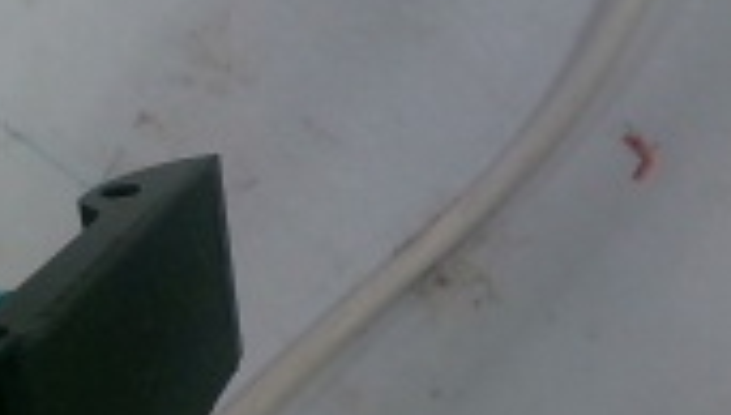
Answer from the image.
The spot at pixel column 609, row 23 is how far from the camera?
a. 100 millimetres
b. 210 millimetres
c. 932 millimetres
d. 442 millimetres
b. 210 millimetres
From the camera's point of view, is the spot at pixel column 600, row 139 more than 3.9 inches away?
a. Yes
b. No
a. Yes
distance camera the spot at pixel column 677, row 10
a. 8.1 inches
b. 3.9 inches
a. 8.1 inches
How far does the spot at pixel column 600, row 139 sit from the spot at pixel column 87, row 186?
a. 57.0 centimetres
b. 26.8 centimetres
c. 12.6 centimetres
c. 12.6 centimetres
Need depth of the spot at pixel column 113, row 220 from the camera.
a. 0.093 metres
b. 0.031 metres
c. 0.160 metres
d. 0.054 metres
a. 0.093 metres
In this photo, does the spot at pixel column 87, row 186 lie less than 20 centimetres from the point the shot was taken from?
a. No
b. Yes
a. No
